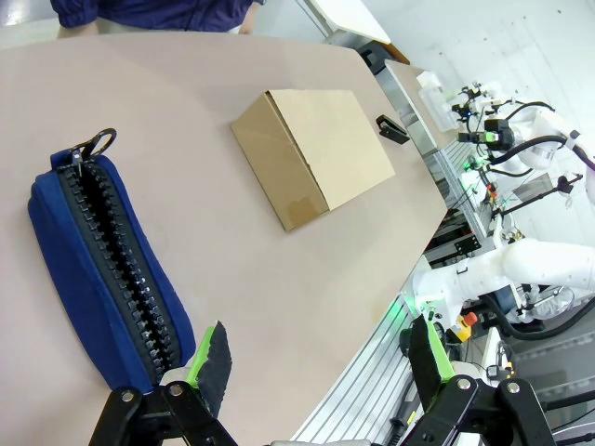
deeper of pixel [237, 156] and pixel [184, 343]	pixel [237, 156]
range delta pixel [540, 373] minus pixel [275, 171]	216.4cm
pixel [550, 45] camera depth	212.5cm
pixel [245, 123] rearward offset from pixel [213, 350]	33.7cm
